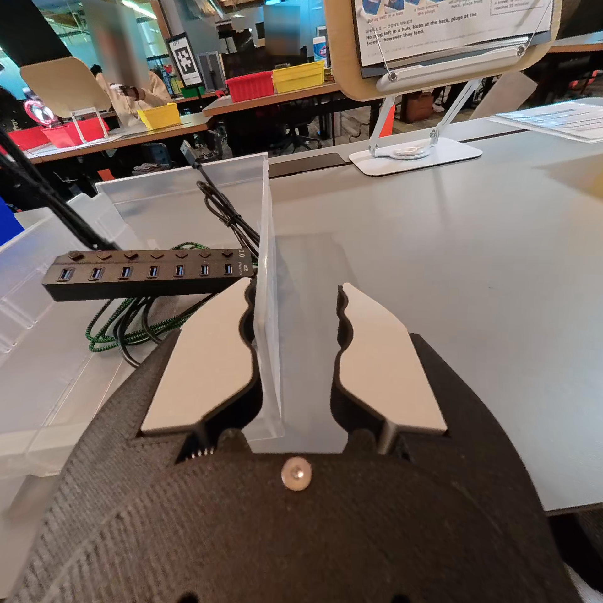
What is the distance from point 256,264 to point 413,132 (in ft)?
2.144

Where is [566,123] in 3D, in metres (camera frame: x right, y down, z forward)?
(0.558, -0.375, 0.533)

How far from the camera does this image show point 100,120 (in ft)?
4.842

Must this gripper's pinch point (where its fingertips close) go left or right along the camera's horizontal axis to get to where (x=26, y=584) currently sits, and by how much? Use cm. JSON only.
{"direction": "left", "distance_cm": 4.3}

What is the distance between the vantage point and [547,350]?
0.601ft

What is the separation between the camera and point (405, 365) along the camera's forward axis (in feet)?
0.259

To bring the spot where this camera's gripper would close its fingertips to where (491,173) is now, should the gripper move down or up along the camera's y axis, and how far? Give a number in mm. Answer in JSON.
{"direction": "up", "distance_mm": 199}

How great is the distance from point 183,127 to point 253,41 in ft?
10.174

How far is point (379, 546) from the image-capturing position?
4.1cm

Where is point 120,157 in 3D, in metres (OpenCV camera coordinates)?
(-1.152, -0.917, 1.607)

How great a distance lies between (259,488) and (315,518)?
11mm

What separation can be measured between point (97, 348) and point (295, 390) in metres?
0.191

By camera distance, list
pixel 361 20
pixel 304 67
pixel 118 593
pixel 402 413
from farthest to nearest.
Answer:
pixel 304 67
pixel 361 20
pixel 402 413
pixel 118 593

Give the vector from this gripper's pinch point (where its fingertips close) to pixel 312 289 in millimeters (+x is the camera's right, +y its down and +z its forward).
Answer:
(13, -4, 123)

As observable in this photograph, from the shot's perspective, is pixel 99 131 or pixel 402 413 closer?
pixel 402 413

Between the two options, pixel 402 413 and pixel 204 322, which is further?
pixel 204 322

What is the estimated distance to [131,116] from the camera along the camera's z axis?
1.914 metres

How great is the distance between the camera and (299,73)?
1443 mm

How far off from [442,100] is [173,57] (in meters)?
4.109

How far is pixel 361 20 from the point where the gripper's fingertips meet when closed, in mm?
437

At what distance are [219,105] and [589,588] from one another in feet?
6.539

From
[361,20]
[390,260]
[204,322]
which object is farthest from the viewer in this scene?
[361,20]

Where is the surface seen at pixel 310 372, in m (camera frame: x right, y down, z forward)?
(0.007, 0.056, 0.197)

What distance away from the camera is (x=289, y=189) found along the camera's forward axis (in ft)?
1.609

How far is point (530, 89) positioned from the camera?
1927mm

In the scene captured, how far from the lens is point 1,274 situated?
0.193 metres

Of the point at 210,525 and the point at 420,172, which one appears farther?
the point at 420,172
